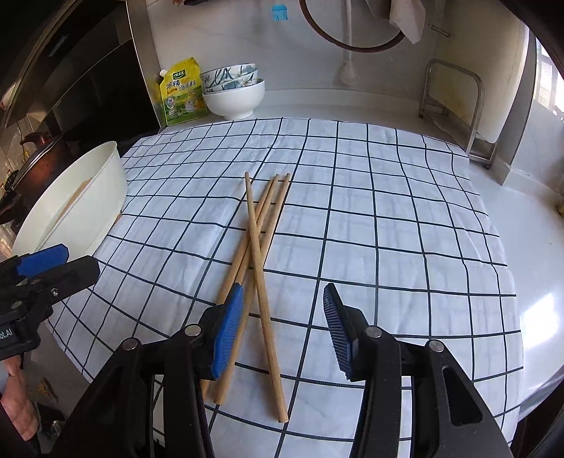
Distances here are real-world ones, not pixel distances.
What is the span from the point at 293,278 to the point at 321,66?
46.9 centimetres

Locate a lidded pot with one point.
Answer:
[39, 155]

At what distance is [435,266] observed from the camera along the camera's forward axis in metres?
0.15

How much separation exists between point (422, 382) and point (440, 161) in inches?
12.42

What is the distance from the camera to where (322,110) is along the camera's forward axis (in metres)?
0.40

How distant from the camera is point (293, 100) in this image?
432mm

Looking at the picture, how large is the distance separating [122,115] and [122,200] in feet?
1.28

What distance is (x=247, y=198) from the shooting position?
22.2cm

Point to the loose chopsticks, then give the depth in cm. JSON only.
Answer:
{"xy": [271, 227], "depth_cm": 19.7}

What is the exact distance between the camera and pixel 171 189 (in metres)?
0.26

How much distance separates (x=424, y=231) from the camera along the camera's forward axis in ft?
0.59

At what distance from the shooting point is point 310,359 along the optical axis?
127 mm

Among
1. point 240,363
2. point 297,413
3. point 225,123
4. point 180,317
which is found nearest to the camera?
point 297,413

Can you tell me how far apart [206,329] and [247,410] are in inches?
3.08

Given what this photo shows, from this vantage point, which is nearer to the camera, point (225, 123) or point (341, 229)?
point (341, 229)

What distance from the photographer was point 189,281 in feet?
0.56

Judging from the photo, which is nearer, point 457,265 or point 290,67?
point 457,265

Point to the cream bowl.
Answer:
[88, 197]

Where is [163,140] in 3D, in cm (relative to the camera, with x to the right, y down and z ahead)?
(-25.4, -21.3, 37.5)

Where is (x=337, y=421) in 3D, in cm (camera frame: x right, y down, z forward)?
(3.3, 11.3, 9.6)
